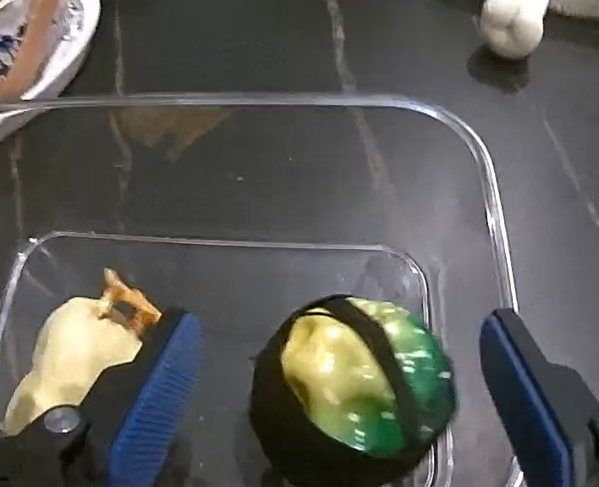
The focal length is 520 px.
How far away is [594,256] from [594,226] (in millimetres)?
20

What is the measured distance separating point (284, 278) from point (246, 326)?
31mm

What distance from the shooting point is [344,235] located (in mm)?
263

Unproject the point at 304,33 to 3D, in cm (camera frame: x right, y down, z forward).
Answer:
(0.2, -14.9, 35.0)

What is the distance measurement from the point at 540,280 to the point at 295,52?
219mm

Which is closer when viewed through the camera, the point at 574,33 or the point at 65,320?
the point at 65,320

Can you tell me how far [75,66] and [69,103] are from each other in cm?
16.7

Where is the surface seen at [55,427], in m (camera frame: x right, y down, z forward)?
(-0.041, 0.032, 0.077)

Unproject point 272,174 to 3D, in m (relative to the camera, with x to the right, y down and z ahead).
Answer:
(-0.015, -0.038, 0.287)

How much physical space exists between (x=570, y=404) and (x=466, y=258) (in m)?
0.181

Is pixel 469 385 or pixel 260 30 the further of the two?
pixel 260 30

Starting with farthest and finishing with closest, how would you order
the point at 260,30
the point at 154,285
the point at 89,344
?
1. the point at 260,30
2. the point at 154,285
3. the point at 89,344

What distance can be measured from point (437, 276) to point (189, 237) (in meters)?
0.128

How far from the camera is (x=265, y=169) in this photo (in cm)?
28.9

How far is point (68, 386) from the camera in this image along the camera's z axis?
178mm

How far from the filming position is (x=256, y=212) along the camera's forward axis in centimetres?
27.5

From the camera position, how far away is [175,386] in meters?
0.103

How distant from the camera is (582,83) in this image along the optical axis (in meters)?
0.313

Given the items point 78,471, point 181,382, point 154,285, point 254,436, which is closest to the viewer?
point 78,471

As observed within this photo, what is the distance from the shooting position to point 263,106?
0.188m

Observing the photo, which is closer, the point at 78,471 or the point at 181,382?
the point at 78,471

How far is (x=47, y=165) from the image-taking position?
302 millimetres

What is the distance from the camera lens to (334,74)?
32.7 cm
